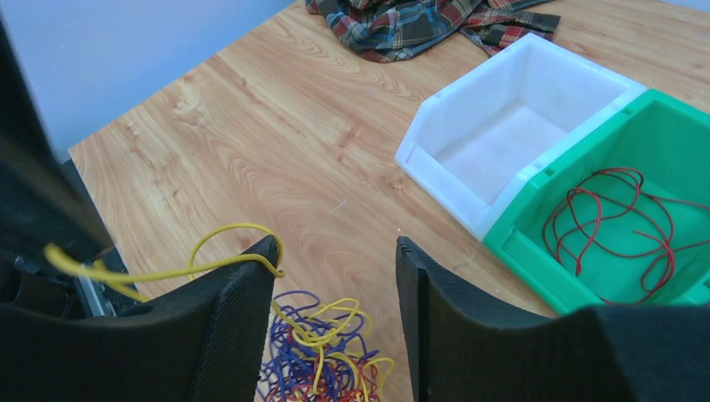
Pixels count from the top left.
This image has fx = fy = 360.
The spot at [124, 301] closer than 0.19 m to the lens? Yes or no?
no
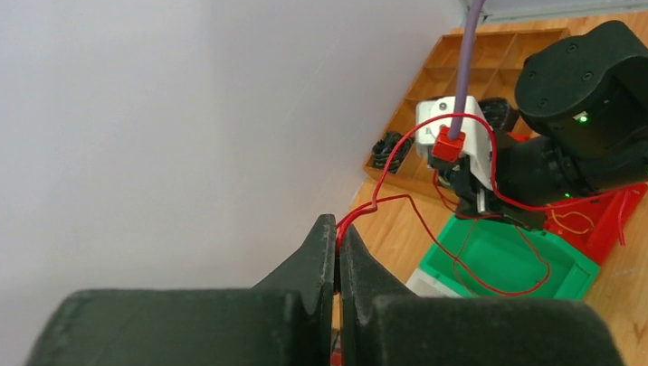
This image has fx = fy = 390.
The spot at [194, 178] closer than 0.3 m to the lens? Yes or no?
no
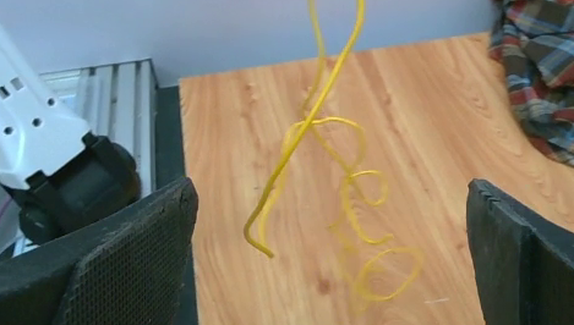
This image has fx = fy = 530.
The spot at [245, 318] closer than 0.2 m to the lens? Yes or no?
no
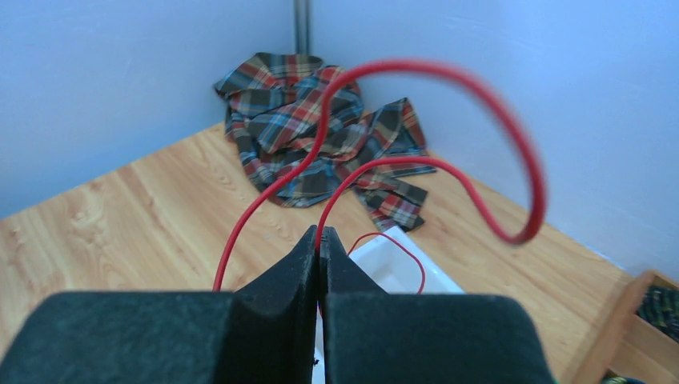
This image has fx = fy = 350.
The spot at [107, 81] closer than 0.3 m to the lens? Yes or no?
no
